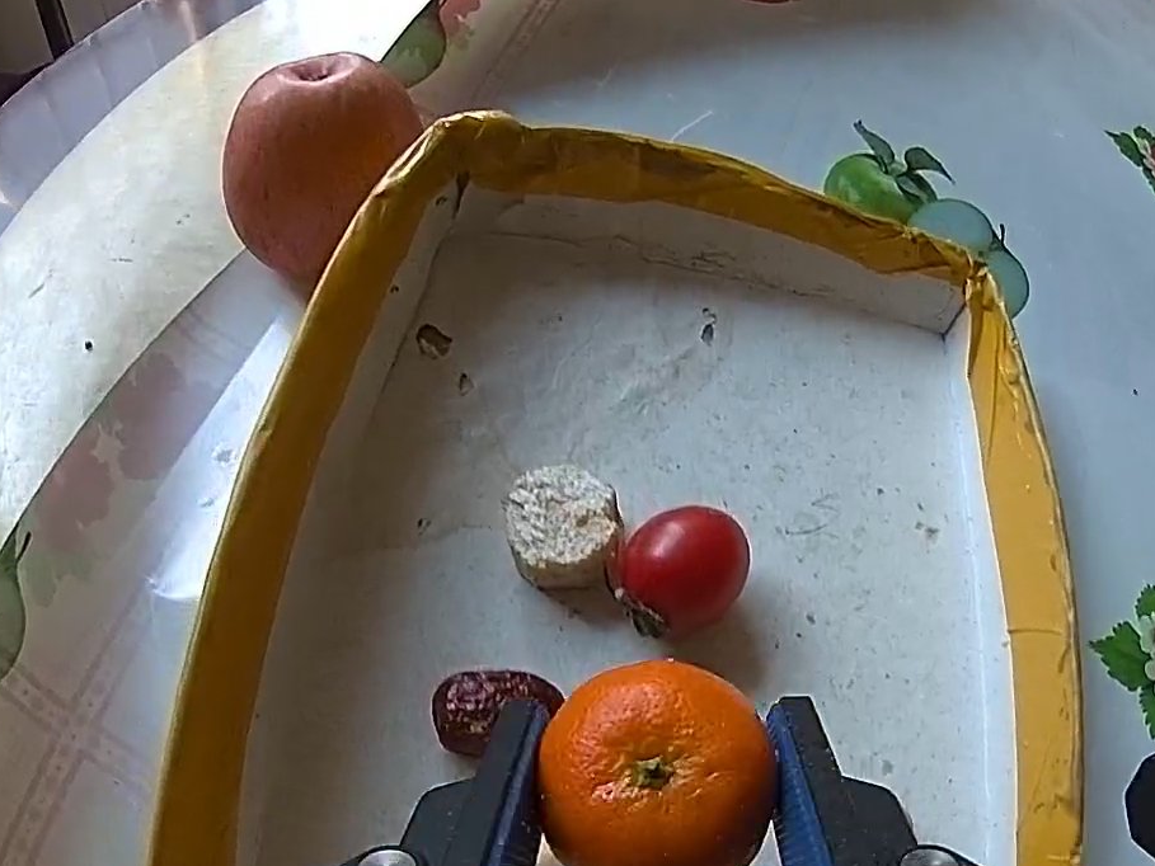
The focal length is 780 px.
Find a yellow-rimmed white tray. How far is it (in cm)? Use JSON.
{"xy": [682, 324], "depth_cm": 24.0}
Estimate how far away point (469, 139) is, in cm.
20.6
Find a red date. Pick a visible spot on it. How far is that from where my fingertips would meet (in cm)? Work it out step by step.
Where the fingertips would meet: at (654, 723), depth: about 13.1 cm
Red date: at (472, 696), depth: about 16.2 cm
Forward = object depth - fingertip depth = 16.2 - 13.1 = 3.1 cm
Right of the fingertips: about -3.9 cm
Down from the fingertips: about 0.3 cm
Straight-line distance = sqrt(forward^2 + right^2 + down^2) = sqrt(3.1^2 + (-3.9)^2 + 0.3^2) = 5.0 cm
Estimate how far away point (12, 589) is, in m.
0.14
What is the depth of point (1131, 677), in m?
0.22
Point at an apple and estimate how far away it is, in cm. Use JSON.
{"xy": [315, 128], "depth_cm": 19.0}
